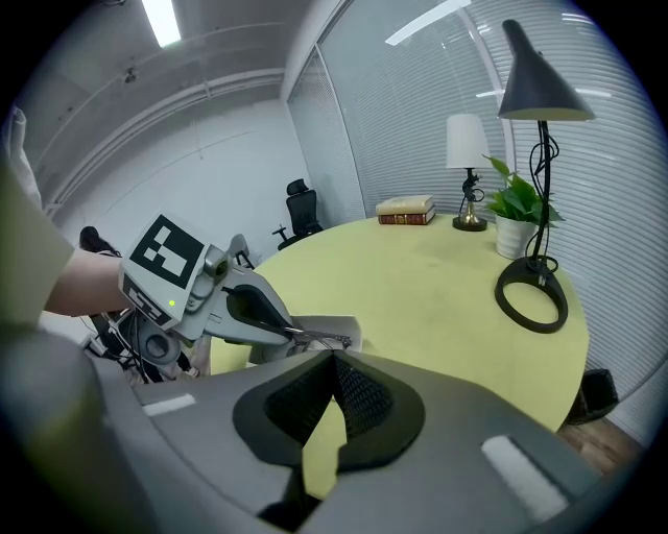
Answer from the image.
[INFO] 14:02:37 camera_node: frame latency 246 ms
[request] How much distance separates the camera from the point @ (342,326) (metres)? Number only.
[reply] 0.209
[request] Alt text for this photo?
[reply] Wrist-view of a gripper above a yellow-green table with two lamps, books and a potted plant.
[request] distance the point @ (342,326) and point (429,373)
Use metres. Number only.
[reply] 0.150
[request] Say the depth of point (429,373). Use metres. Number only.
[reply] 0.067
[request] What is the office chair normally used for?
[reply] It is normally used for sitting on, often at a desk.
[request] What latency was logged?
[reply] The logged frame latency was 246 ms.
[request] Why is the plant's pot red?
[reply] It isn't red; the pot is white.
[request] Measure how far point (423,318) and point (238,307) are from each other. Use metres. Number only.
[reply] 0.268
